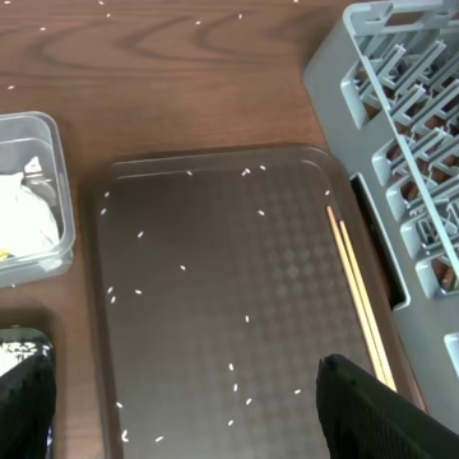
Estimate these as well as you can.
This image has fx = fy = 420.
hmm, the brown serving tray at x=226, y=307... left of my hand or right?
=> right
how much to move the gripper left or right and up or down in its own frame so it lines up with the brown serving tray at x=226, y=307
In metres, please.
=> 0.038 to the right; 0.182 down
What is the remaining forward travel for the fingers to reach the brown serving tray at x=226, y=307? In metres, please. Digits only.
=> 0.270
